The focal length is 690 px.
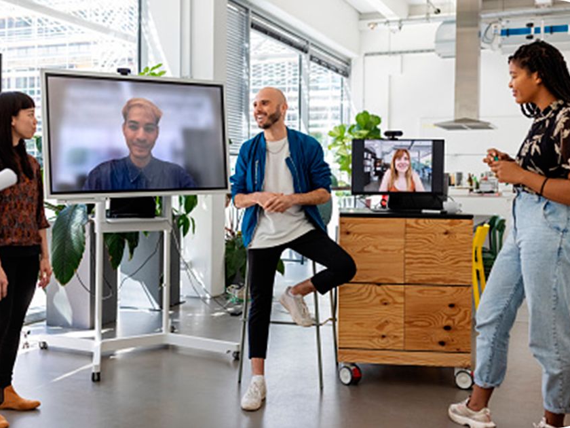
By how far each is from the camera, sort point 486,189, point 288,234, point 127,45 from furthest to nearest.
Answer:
1. point 486,189
2. point 127,45
3. point 288,234

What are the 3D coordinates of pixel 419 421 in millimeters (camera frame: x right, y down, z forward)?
(580, 893, 2989)

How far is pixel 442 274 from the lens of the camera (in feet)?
11.6

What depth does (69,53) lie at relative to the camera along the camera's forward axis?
5.30m

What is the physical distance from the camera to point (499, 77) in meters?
11.3

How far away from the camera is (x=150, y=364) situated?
389 cm

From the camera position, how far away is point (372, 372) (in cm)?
376

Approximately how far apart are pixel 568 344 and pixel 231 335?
250 cm

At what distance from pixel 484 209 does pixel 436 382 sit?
262 inches

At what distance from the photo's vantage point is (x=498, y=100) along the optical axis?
11.3m

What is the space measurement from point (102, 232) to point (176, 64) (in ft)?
9.14

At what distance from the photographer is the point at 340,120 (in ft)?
38.4

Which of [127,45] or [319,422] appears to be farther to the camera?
[127,45]

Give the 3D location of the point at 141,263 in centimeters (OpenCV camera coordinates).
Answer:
(-118, 41, 568)

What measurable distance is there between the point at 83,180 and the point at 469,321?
6.94 feet

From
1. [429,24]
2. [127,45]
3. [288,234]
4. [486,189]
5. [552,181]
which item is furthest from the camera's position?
[429,24]

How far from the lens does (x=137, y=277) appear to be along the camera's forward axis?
5.69 meters

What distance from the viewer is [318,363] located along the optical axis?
11.7ft

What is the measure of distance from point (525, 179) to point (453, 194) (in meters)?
7.26

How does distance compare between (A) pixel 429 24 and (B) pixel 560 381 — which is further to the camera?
(A) pixel 429 24

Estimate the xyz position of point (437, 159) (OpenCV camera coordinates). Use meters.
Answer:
(0.82, -0.29, 3.75)

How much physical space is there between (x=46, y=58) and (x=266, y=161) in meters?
2.47

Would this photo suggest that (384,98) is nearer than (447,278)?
No
